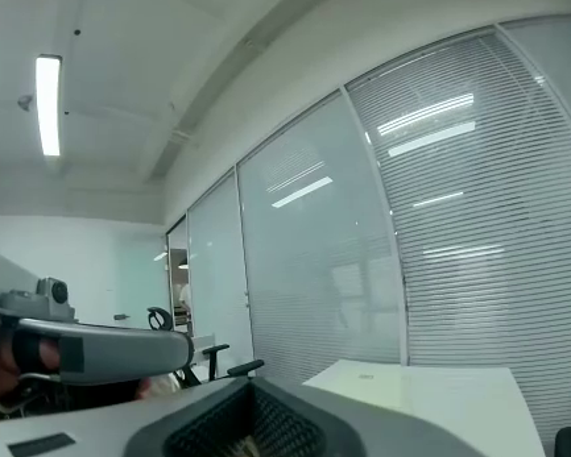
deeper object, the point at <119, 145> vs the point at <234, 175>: The point at <119, 145>
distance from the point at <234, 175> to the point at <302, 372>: 159 cm
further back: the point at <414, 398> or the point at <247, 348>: The point at <247, 348>
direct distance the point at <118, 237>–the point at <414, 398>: 320 cm
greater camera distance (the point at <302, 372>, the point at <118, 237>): The point at <118, 237>
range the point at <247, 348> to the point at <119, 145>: 297 cm
